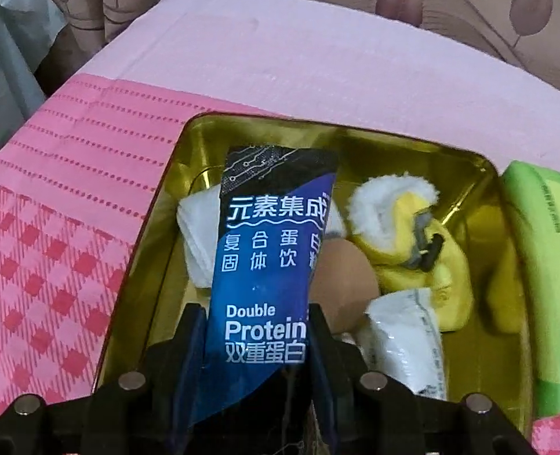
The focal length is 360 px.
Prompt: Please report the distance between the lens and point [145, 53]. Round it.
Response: 29 cm

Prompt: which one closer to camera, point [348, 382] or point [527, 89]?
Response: point [348, 382]

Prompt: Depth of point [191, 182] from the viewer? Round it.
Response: 18 cm

